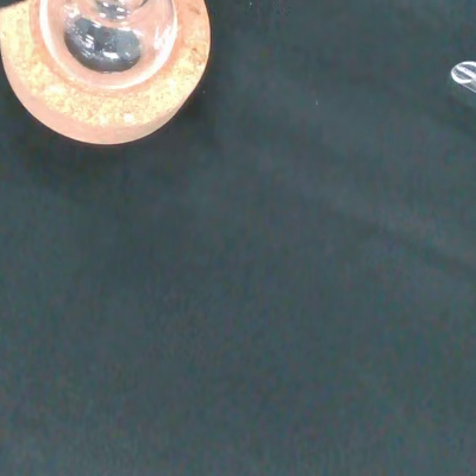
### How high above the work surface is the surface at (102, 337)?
approximately 0.0 cm

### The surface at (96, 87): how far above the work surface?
approximately 2.8 cm

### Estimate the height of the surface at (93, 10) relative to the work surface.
approximately 4.6 cm

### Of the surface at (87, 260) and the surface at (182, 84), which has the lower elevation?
the surface at (87, 260)

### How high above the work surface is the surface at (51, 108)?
approximately 2.5 cm

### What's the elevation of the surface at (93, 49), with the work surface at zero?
approximately 3.3 cm

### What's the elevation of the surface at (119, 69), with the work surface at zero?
approximately 2.9 cm

